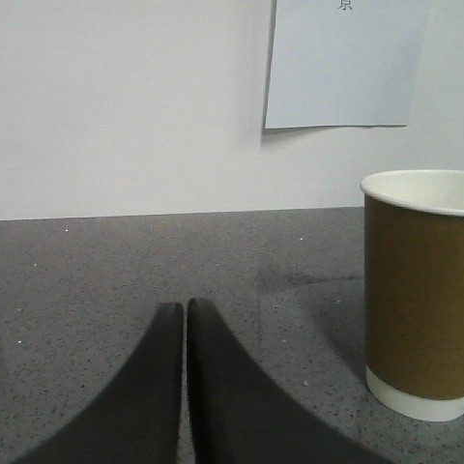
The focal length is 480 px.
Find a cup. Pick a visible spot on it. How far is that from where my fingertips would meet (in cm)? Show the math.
Where the fingertips would meet: pixel (183, 330), depth ≈ 12.0 cm
Cup: pixel (431, 221), depth ≈ 23.8 cm
Ahead = object depth - fingertip depth = 23.8 - 12.0 = 11.8 cm
Right of the fingertips ≈ 12.2 cm
Down from the fingertips ≈ -2.4 cm
Distance = sqrt(ahead^2 + right^2 + down^2) = sqrt(11.8^2 + 12.2^2 + (-2.4)^2) = 17.1 cm
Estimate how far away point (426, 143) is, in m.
0.653
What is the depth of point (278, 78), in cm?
61.0
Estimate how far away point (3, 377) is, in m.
0.310
